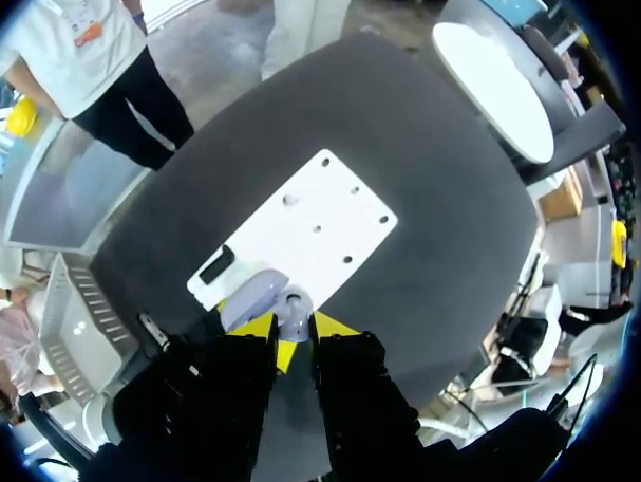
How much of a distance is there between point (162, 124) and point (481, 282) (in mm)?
1069

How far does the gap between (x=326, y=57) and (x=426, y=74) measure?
0.229 meters

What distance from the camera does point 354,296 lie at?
0.313 metres

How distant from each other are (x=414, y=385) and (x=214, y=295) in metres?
0.365

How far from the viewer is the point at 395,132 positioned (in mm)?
341

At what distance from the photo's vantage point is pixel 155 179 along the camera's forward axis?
0.982ft

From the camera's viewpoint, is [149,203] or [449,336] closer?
[149,203]

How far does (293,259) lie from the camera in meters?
0.304

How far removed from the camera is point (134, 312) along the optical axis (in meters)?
0.274

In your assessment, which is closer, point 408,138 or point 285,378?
point 285,378

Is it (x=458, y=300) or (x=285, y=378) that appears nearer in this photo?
(x=285, y=378)

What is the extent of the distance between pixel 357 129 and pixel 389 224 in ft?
0.542

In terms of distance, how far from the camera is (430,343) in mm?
319

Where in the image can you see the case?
(257, 296)

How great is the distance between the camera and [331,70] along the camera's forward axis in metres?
0.342

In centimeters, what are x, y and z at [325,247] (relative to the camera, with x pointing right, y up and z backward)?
(0.7, -0.9, -30.9)

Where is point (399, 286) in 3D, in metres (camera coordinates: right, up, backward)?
(0.121, -0.070, -0.321)

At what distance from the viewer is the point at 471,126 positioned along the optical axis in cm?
36.0
